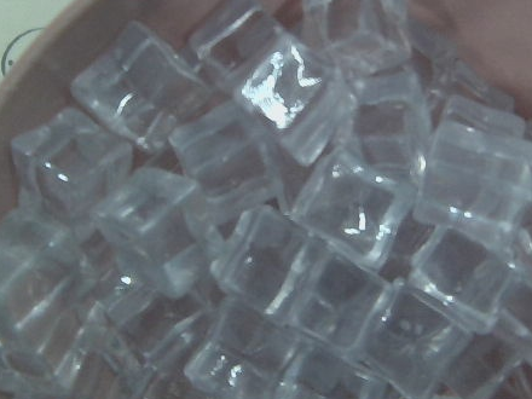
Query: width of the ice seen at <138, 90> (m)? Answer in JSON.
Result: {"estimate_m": 0.025}
